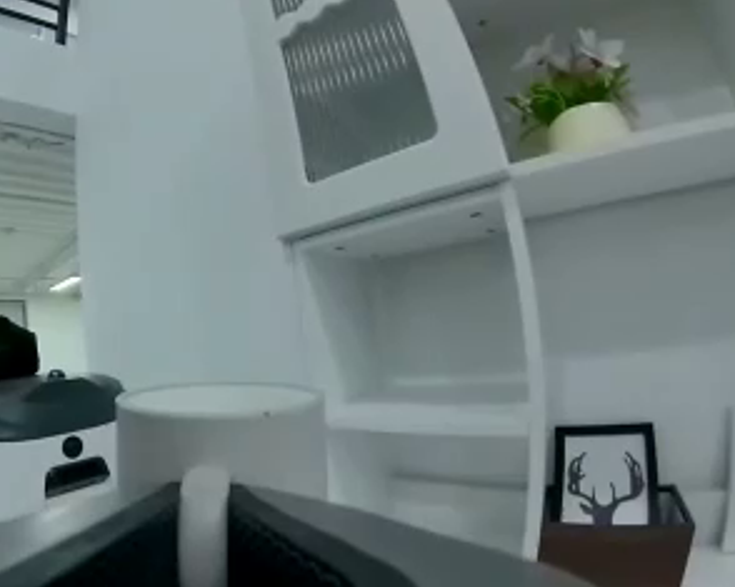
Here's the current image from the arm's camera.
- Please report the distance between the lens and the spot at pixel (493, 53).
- about 603 millimetres
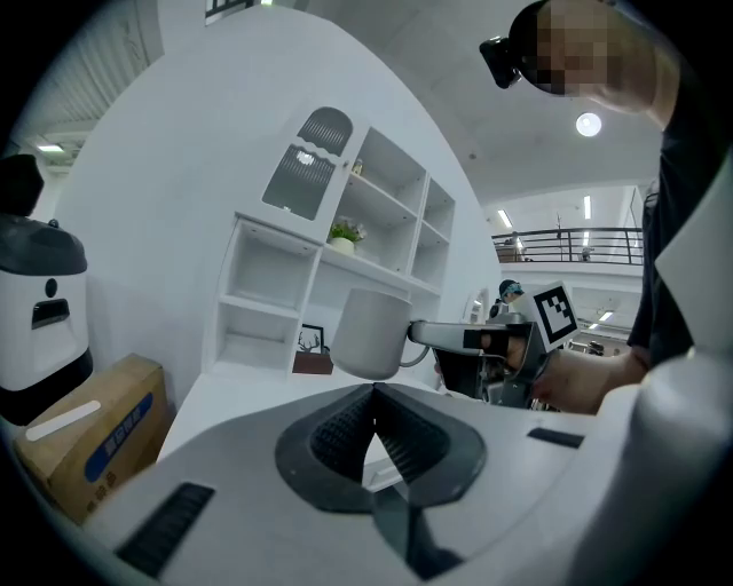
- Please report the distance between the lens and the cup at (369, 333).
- about 183 millimetres
